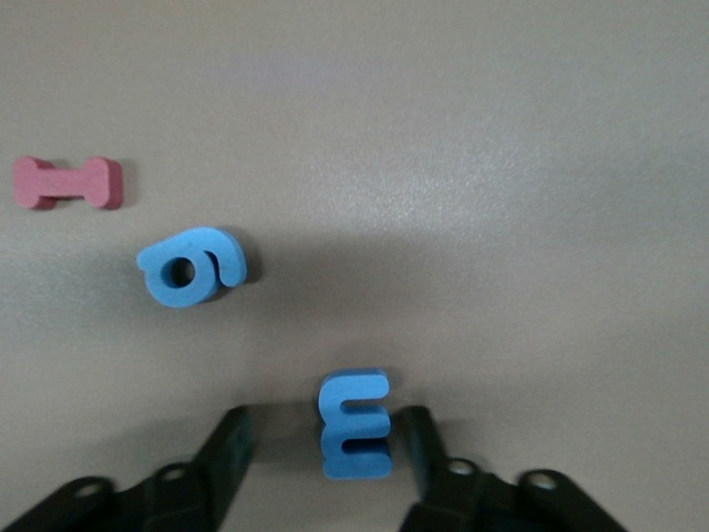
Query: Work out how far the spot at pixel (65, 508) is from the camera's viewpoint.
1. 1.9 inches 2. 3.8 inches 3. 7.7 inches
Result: 2
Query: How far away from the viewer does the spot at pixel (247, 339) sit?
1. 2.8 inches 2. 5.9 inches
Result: 2
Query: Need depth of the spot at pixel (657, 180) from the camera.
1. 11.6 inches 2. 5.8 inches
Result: 2
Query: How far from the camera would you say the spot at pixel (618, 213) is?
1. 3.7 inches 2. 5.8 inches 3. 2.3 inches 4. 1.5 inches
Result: 2
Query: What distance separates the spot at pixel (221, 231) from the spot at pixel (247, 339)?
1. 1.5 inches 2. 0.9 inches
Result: 1
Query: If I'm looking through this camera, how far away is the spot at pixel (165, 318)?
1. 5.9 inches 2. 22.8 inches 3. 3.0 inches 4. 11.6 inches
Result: 1
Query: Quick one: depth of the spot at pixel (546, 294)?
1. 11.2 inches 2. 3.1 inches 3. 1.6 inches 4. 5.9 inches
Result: 4
